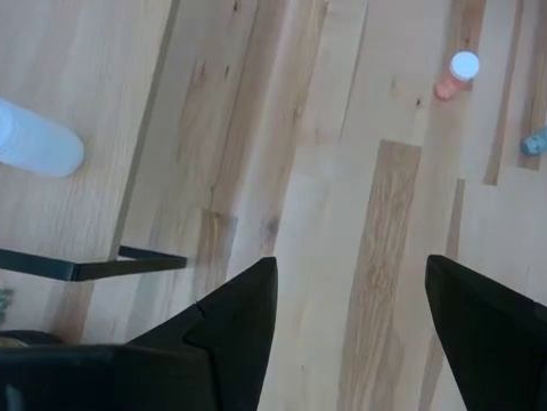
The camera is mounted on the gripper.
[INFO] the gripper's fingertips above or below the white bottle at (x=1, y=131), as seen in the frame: below
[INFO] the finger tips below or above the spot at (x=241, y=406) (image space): above
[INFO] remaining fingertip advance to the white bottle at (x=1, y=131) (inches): 3.7
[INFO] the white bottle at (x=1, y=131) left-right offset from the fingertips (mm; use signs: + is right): -174
